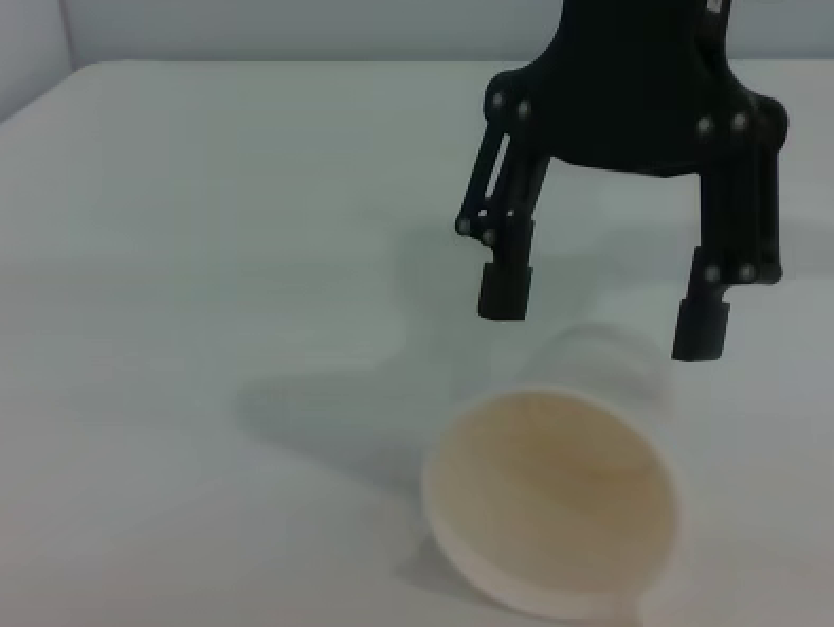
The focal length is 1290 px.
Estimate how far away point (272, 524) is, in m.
0.418
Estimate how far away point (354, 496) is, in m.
0.431
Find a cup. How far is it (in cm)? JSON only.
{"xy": [549, 486], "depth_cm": 40.7}
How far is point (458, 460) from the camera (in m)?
0.406
